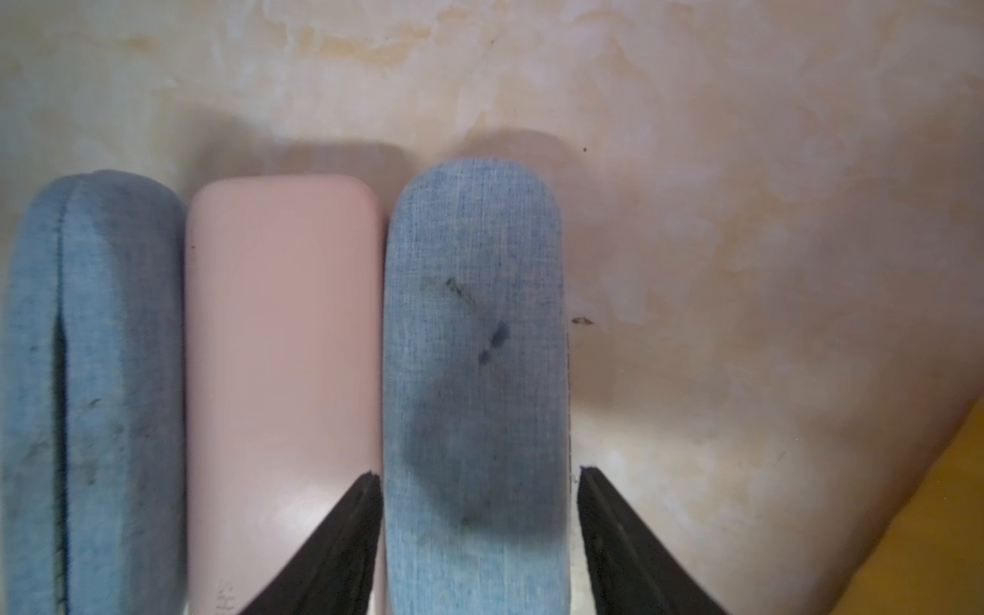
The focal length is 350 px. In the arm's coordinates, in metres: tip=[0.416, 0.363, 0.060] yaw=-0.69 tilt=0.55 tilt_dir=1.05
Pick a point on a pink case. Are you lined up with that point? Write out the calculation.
Pink case: pixel (285, 238)
Spot straight below the gripper: (486, 480)
Gap right in the image ~ -0.069 m
Gap up in the image ~ 0.071 m
Image right, in the arm's axes = (cos(yaw), sin(yaw)) = (cos(-0.69), sin(-0.69)) = (0.771, -0.637)
Image up, in the arm's axes = (-sin(yaw), cos(yaw)) = (0.637, 0.771)
Move = gap right * image right + gap up * image up = -0.069 * (0.771, -0.637) + 0.071 * (0.637, 0.771) = (-0.008, 0.099) m
Goal = tip + move = (0.416, 0.363) + (-0.008, 0.099) = (0.408, 0.462) m
Length of the move = sqrt((-0.008)**2 + 0.099**2) = 0.099 m
Lined up (within 0.02 m)? 0.099 >= 0.02, so no
